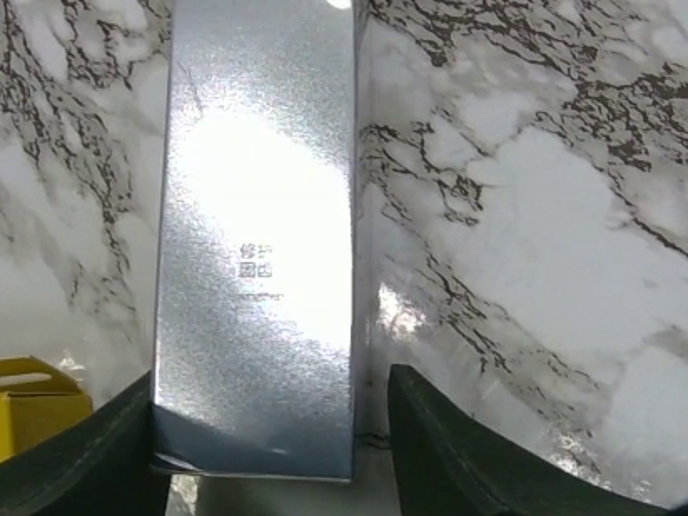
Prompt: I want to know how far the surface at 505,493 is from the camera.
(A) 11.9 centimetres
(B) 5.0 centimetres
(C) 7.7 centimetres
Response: C

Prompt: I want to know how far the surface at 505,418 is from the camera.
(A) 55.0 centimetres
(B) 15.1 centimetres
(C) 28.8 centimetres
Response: B

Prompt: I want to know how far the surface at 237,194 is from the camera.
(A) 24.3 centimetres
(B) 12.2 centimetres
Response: B

